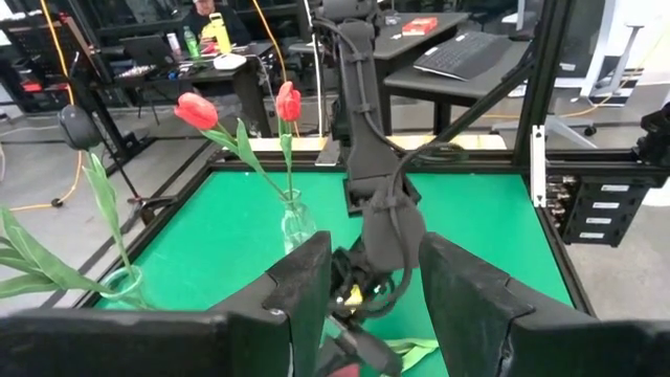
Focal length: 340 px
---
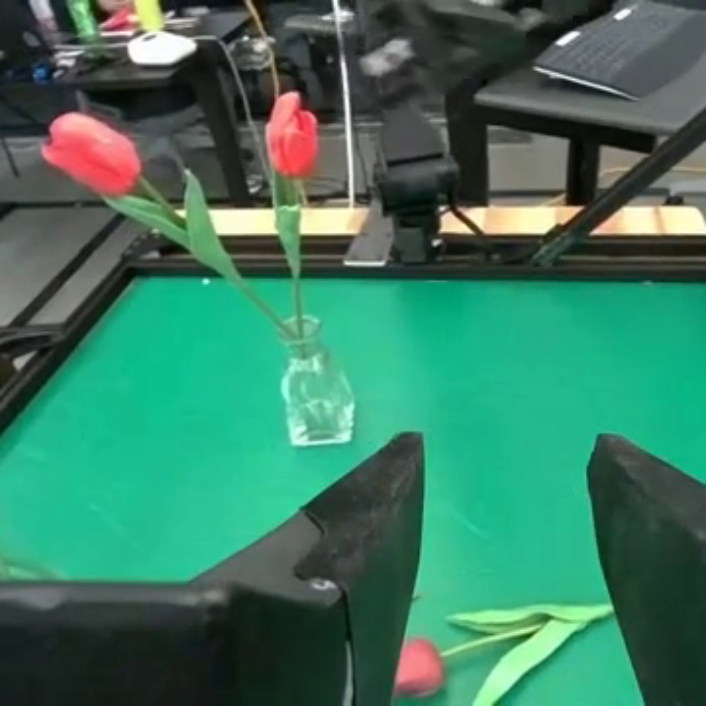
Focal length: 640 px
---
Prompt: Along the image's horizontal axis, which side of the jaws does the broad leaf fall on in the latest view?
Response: right

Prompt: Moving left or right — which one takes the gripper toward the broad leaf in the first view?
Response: left

